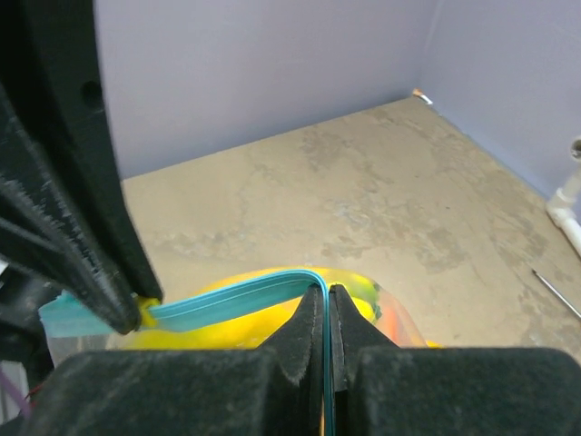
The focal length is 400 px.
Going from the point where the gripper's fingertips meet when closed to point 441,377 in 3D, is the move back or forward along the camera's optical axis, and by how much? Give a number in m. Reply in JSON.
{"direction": "back", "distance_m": 0.116}

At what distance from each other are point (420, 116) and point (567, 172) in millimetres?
307

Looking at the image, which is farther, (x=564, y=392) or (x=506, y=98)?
(x=506, y=98)

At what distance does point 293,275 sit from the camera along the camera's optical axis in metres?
0.147

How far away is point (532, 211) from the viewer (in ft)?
2.099

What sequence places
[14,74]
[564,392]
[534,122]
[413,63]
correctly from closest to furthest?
[564,392]
[14,74]
[534,122]
[413,63]

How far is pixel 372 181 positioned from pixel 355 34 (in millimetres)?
280

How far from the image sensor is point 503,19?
0.655m

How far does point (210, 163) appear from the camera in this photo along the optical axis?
27.40 inches

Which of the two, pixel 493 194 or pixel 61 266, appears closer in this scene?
pixel 61 266

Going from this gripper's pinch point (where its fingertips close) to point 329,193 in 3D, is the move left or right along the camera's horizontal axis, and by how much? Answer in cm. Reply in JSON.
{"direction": "right", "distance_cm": 5.1}

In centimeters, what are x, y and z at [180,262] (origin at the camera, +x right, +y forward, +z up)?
(-14.9, 55.9, -6.2)

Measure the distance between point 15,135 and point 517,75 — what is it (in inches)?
30.02

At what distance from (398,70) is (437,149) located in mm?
210

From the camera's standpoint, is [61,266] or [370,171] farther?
[370,171]

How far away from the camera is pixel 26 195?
124 mm

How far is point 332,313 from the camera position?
106mm

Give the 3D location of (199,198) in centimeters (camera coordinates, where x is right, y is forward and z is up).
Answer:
(-14.1, 64.0, 3.0)

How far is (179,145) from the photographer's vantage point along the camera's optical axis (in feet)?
2.323

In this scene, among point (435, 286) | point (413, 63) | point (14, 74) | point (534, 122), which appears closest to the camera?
point (14, 74)

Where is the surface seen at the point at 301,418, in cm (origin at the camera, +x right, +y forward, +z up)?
(0.2, 5.3, -2.7)

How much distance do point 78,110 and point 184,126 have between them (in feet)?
1.902

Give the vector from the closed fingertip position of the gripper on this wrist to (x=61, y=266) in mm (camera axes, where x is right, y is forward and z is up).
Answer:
(-94, -2, 11)

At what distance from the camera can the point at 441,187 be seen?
67.4 cm

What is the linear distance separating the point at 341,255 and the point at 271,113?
33.0 centimetres

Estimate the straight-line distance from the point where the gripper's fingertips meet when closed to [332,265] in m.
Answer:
0.416

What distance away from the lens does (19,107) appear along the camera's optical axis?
12.7cm
